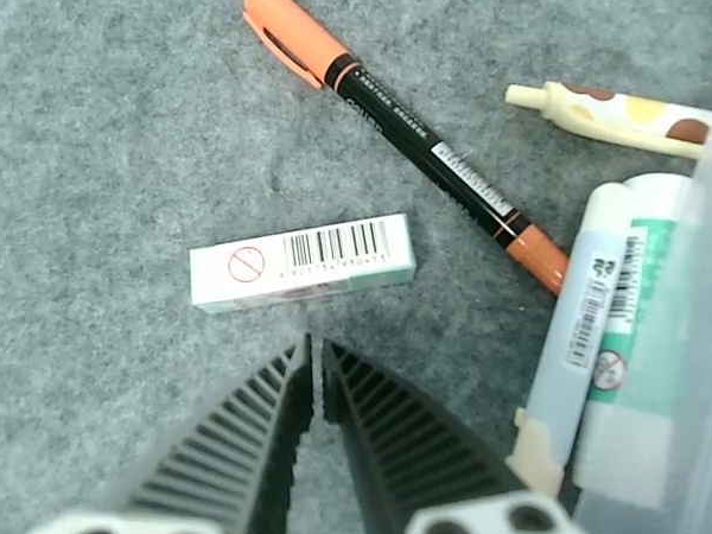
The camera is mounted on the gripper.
How far is the spotted cream pen at 612,112 from the small white box at 302,261? Tell me briefly. Just about 9.6 cm.
Could you estimate how far the barcoded white stick at 580,322 is from the camera? Answer in a sentence. I'd say 13.1 cm.
Estimate the distance between the camera and the spotted cream pen at 612,112. Tell me briefly. Looks like 15.0 cm.
What's the as-the-crow-flies distance from the barcoded white stick at 580,322 to the orange-capped black marker at 411,135? Answer in a sentence. The distance is about 6.8 cm.
depth from camera for the surface at 710,116
Tell me briefly. Roughly 14.7 cm.
Distance, the surface at 520,173 to the grey tabletop at 84,121? Answer in a sentence. It's about 13.8 cm.
The grey tabletop at 84,121 is how far from the camera? Tell me briefly. 17.2 cm or so.
